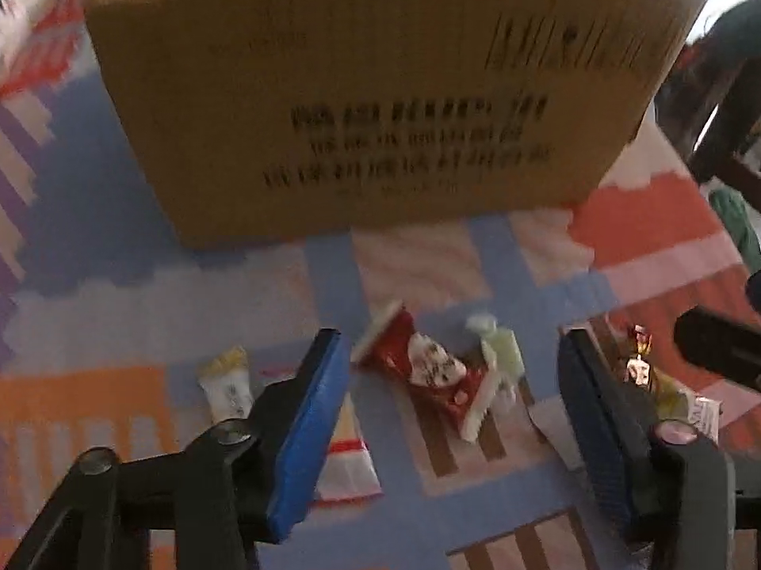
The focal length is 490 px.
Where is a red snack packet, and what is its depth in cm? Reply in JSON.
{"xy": [456, 387], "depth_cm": 19.7}
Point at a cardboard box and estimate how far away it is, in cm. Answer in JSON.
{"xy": [323, 47], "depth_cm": 14.6}
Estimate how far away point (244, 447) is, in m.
0.071
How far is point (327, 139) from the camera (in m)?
0.184
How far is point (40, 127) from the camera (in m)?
0.253
